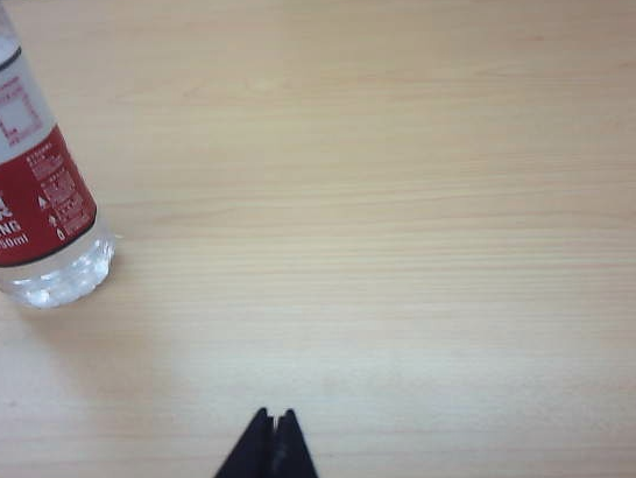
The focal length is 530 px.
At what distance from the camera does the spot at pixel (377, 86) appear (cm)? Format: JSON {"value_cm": 46.6}
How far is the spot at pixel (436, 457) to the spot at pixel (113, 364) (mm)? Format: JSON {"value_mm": 157}
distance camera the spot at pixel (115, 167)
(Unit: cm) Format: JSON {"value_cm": 41.2}
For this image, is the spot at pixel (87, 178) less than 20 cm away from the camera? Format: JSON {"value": false}
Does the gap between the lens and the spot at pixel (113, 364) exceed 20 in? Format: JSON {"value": false}
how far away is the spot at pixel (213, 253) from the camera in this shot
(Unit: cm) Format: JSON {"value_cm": 31.7}
